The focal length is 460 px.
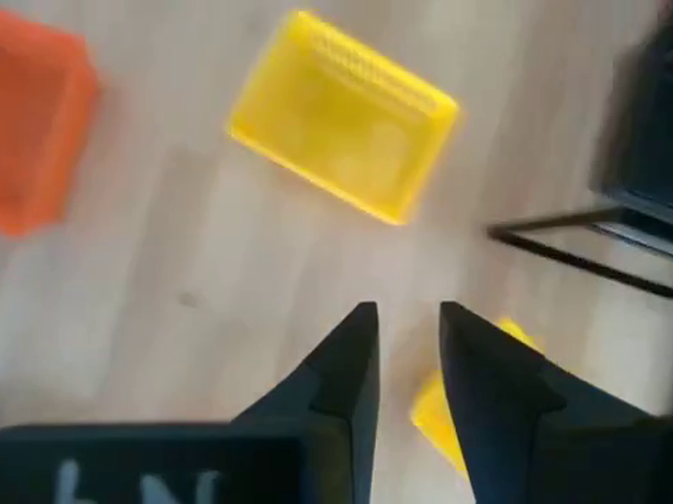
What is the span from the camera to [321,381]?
0.067 meters

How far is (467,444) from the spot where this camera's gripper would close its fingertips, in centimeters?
3.2

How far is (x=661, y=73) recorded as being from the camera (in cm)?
22.0

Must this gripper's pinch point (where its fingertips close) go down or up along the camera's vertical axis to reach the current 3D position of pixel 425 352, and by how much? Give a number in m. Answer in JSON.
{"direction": "down", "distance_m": 0.073}

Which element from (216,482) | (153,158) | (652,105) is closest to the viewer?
(216,482)

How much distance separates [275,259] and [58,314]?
18.1 centimetres

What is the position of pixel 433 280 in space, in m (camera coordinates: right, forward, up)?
(0.090, 0.411, -0.026)

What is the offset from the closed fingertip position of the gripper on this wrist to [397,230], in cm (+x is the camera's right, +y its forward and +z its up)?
(3.9, 30.0, 3.8)

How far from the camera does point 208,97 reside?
0.398 m

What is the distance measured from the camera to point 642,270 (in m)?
0.428

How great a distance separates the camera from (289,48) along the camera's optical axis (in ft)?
1.198

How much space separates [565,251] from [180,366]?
36.8 centimetres

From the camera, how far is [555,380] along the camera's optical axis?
66 mm

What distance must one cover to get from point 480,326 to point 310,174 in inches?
11.28

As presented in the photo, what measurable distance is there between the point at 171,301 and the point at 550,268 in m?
0.347

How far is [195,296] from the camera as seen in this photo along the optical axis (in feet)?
1.287

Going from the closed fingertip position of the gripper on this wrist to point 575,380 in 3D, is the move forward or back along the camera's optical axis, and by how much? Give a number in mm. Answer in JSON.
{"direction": "back", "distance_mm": 42}

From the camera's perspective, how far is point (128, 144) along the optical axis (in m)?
0.392

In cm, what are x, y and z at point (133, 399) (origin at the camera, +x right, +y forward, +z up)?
(-16.8, 38.4, -12.3)

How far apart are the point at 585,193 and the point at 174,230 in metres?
0.384

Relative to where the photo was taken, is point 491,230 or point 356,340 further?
point 491,230

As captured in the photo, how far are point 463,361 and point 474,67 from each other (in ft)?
1.318

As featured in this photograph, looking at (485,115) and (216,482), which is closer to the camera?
(216,482)

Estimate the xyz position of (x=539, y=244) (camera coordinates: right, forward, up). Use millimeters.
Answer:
(194, 419, 7)

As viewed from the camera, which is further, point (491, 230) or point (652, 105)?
point (491, 230)

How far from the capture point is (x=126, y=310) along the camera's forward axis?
38.7 centimetres

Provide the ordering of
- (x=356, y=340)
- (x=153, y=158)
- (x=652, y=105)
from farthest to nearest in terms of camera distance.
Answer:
(x=153, y=158), (x=652, y=105), (x=356, y=340)
